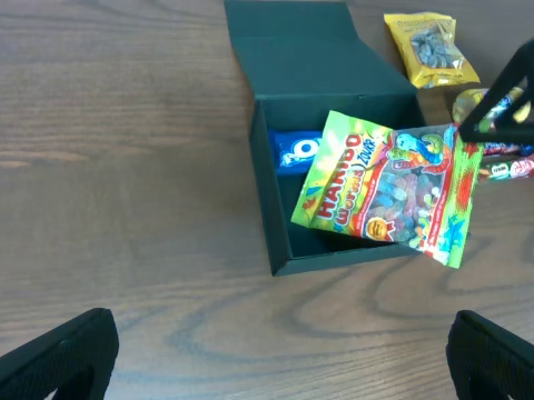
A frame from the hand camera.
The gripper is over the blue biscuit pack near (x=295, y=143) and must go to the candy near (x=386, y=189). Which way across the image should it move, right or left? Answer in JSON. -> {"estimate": "right"}
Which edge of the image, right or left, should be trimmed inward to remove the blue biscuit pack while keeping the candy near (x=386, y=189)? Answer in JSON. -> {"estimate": "left"}
